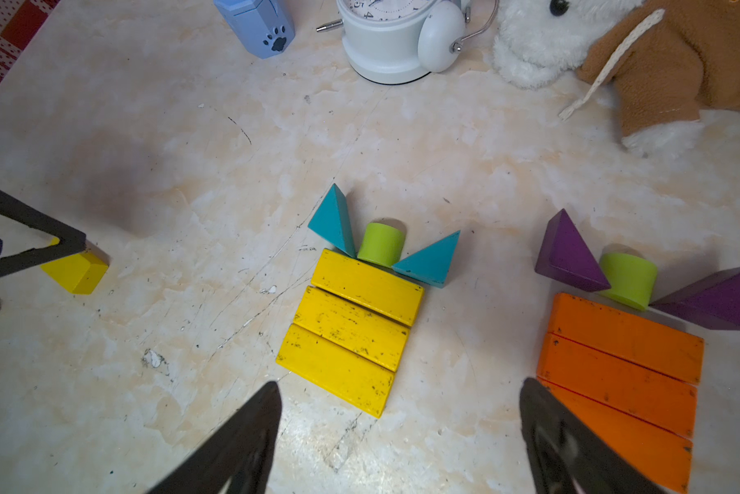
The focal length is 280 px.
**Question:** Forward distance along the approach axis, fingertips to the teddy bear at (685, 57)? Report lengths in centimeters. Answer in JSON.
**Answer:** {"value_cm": 16.2}

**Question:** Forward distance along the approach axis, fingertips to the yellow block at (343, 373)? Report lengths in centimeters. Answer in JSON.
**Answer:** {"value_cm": 8.1}

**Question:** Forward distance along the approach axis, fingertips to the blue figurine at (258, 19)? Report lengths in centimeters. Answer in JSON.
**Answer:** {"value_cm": 27.6}

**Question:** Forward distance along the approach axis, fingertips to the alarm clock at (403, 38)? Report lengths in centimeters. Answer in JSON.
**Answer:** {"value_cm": 22.5}

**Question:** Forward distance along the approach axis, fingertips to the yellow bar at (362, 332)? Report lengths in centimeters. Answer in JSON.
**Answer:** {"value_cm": 9.9}

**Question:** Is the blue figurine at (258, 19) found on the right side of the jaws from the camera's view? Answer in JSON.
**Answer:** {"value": false}

